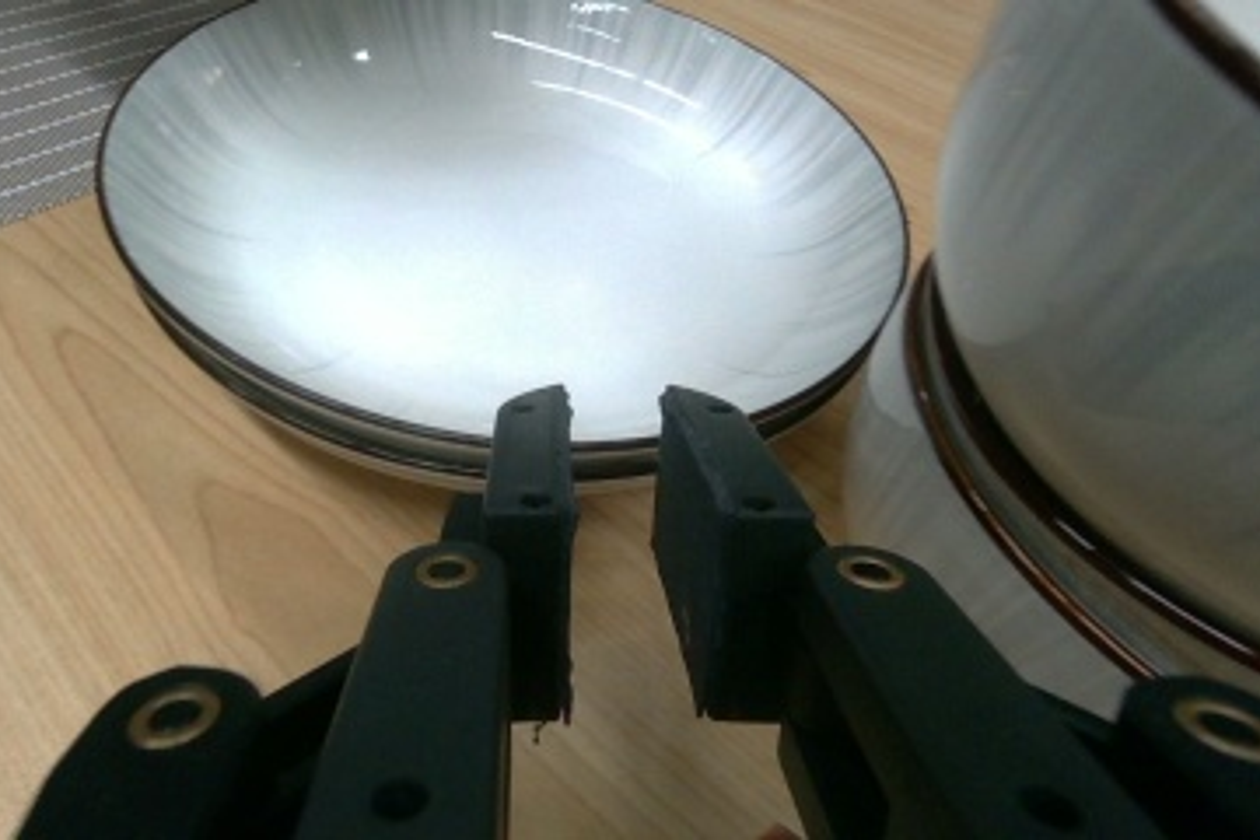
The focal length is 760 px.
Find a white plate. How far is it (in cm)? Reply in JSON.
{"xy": [463, 201], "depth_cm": 20.3}
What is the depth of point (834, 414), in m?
0.186
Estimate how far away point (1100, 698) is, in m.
0.077
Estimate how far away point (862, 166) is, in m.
0.190
